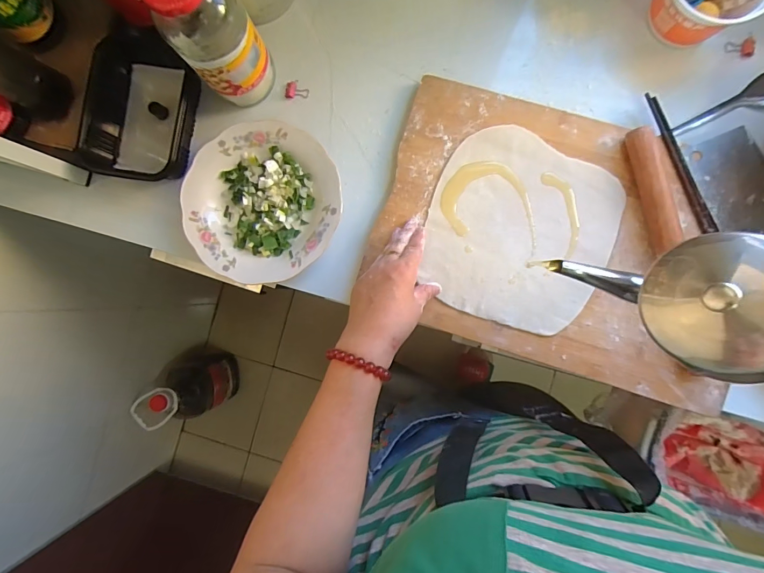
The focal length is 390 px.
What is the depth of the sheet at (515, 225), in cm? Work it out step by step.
Edges: (540, 137), (455, 309)
True size ≈ 23.0 cm
Size in pixels = √((540 - 455)² + (309 - 137)²) = 192 px
Distance = focal length × true size / size in pixels = 390 × 23.0 / 192 = 46.7 cm
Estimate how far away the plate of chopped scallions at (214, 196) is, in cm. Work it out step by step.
Edges: (261, 121), (261, 284)
True size ≈ 20.6 cm
Size in pixels = 284 - 121 = 163 px
Distance = focal length × true size / size in pixels = 390 × 20.6 / 163 = 49.3 cm
